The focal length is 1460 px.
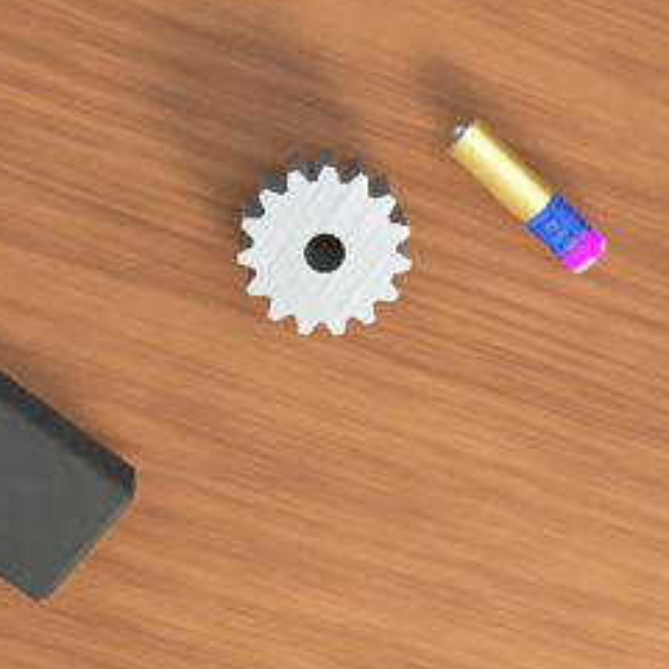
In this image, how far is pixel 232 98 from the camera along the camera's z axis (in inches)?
13.63

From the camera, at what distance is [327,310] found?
341mm

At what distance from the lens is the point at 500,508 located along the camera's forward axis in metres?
0.382

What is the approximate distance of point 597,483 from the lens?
0.380 meters

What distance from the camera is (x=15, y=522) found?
14.14 inches
